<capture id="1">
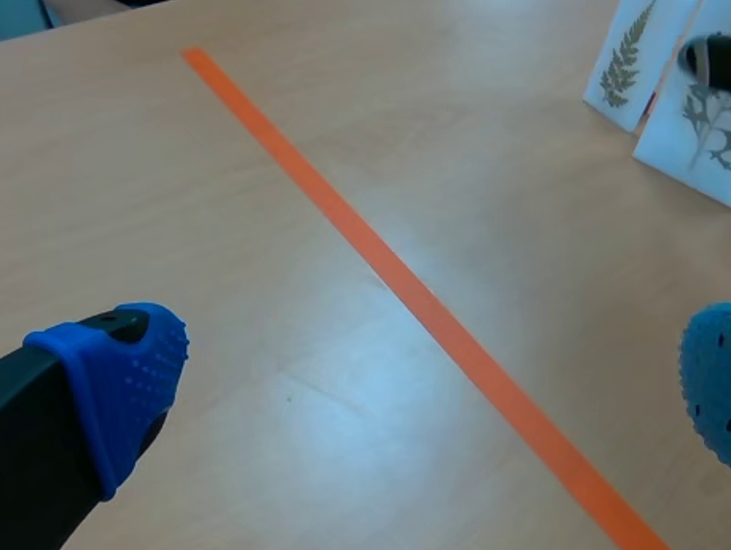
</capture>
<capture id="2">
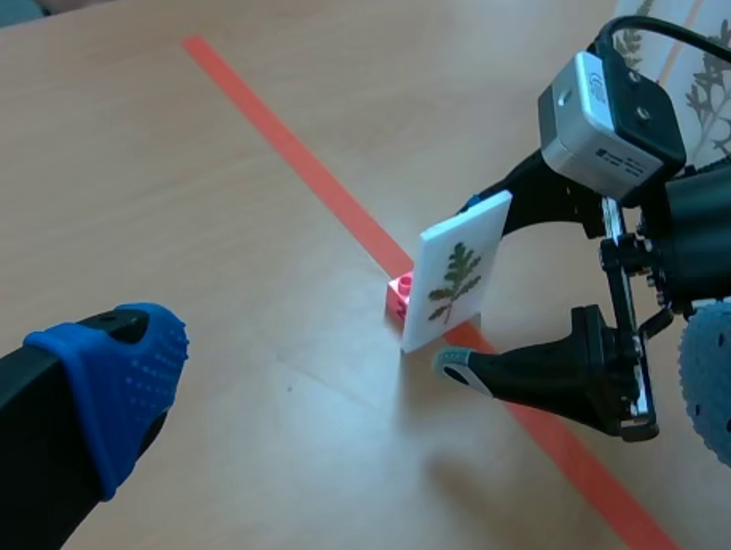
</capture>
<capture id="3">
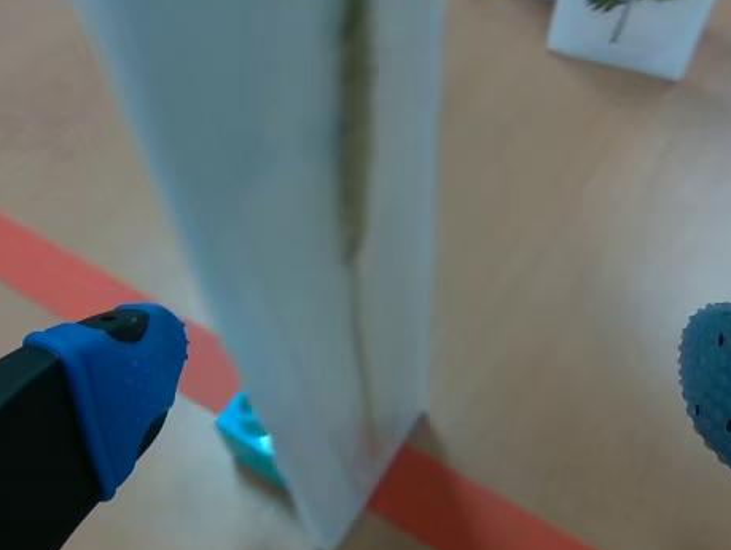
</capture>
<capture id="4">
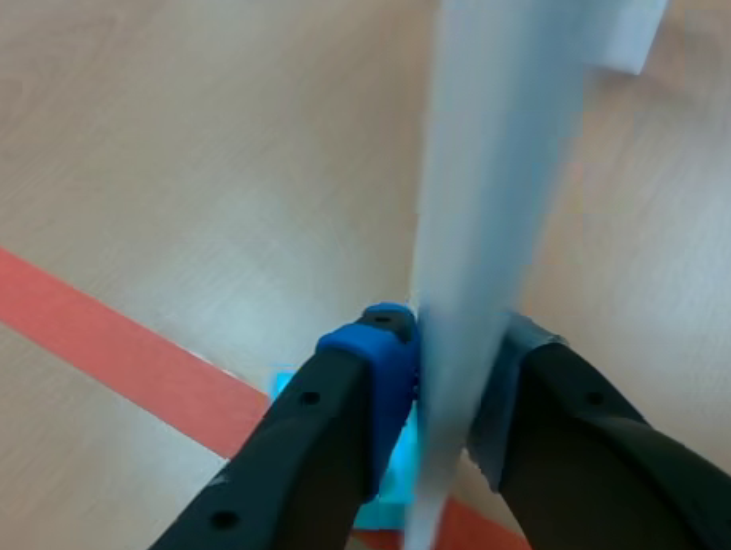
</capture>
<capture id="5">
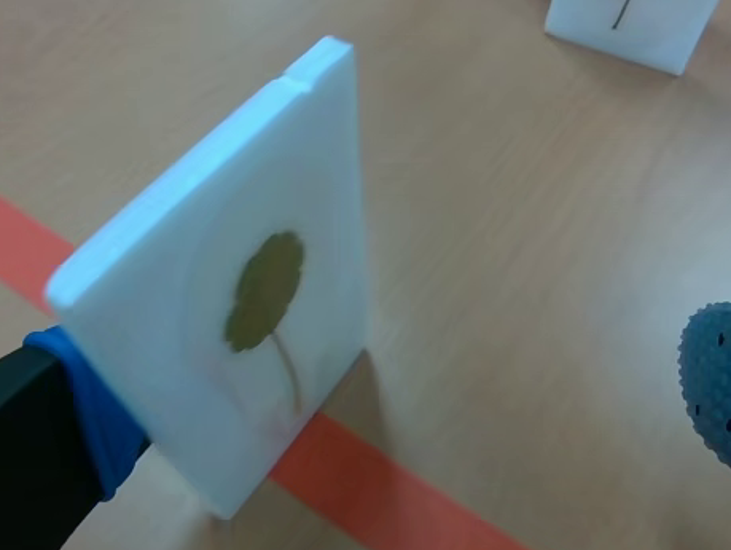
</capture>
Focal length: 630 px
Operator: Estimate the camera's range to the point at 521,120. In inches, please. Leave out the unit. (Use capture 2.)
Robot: 19.7
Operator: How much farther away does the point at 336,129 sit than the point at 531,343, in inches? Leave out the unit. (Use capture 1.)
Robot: 5.0
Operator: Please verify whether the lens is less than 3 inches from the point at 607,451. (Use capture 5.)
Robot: No
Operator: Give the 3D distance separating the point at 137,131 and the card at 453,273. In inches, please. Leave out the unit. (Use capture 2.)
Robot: 11.1
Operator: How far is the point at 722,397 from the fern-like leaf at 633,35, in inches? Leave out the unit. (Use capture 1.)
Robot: 18.1
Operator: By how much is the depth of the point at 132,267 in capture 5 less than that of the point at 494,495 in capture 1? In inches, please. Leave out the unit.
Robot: 9.0
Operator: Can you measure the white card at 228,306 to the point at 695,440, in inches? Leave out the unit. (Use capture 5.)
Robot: 4.7
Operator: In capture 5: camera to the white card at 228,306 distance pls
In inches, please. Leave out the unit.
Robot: 3.8
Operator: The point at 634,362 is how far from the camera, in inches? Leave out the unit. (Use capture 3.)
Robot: 6.8
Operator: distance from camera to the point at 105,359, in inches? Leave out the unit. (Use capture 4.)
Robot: 7.0
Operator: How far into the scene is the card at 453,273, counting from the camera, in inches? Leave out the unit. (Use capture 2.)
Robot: 12.5
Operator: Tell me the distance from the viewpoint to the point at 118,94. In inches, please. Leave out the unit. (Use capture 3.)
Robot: 10.2
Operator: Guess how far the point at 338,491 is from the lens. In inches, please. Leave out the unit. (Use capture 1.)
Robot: 11.9
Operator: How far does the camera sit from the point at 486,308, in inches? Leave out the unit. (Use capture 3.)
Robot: 7.4
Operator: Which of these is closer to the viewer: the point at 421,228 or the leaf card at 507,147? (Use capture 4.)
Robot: leaf card at 507,147
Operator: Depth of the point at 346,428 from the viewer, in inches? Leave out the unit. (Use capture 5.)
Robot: 5.8
